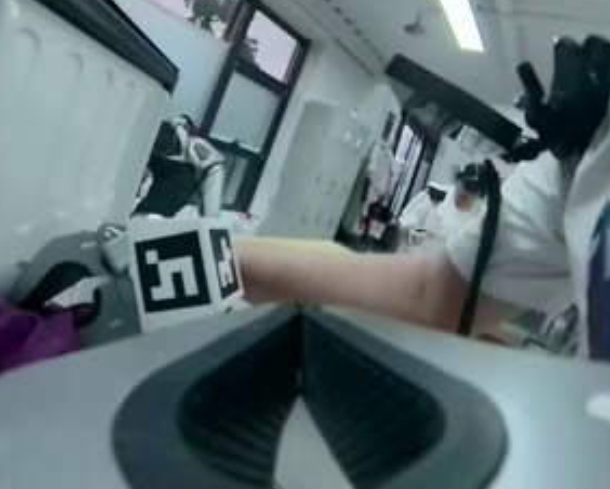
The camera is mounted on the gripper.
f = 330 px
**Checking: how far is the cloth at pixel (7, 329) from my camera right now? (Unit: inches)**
7.3 inches

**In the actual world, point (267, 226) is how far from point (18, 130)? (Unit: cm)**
296.9 centimetres

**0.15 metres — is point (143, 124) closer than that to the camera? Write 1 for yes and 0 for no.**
0

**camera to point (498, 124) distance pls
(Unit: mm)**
269 millimetres

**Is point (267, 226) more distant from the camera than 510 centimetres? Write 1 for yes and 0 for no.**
0

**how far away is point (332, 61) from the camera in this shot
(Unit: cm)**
300.5 centimetres

